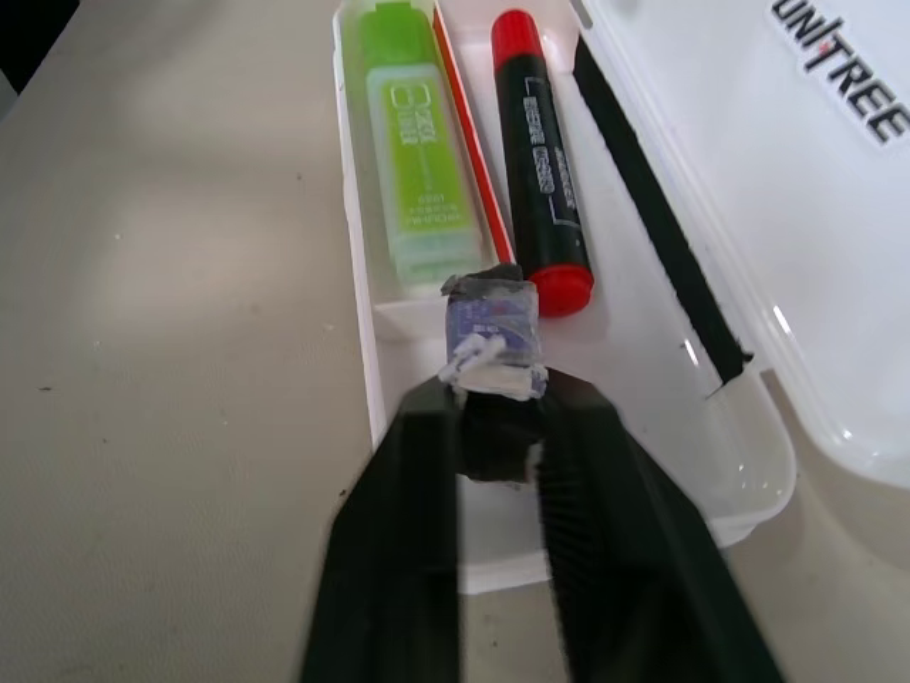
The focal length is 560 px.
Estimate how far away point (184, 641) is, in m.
0.116
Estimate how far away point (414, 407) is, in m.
0.081
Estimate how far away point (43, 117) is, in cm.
20.0
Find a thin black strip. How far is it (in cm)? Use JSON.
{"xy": [728, 356], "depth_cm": 13.8}
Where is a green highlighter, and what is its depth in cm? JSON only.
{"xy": [428, 199], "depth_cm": 15.2}
